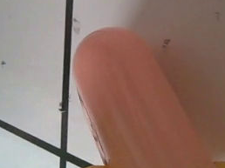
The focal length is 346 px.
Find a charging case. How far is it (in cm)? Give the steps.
Location: (145, 131)
Edges: (104, 161), (190, 120)
Size in pixels = sqrt((190 - 104)**2 + (161 - 120)**2) = 95 px
Physical size ~ 2.5 cm
Distance = focal length * physical size / size in pixels = 346 * 2.5 / 95 = 9.1 cm
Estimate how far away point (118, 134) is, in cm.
8.7
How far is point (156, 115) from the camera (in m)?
0.086
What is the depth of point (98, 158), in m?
0.135
